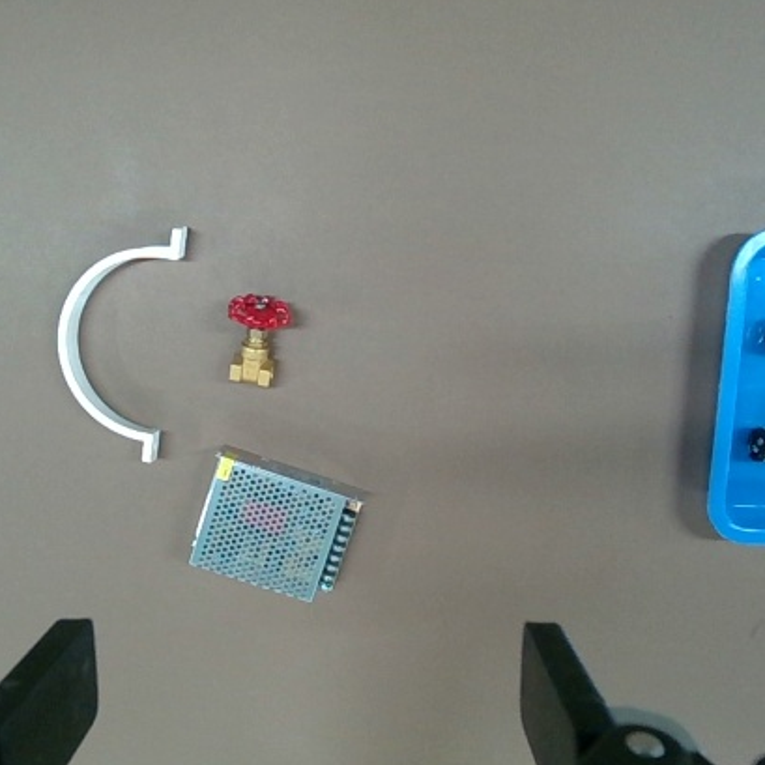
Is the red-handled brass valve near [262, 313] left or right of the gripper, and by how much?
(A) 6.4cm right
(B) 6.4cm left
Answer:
B
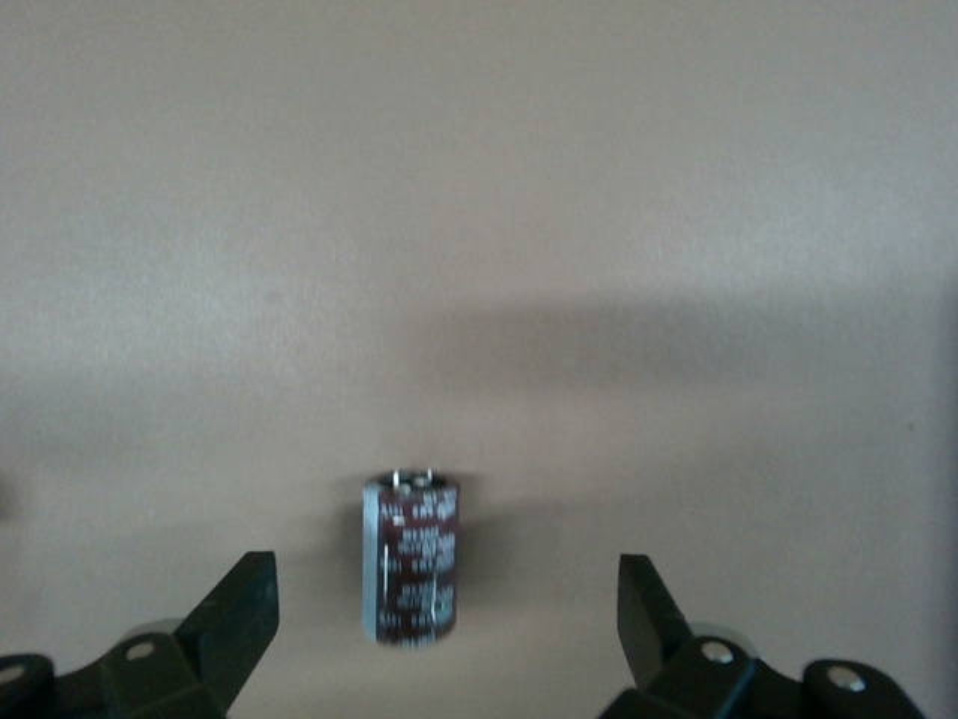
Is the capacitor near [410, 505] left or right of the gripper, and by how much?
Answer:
1.1cm left
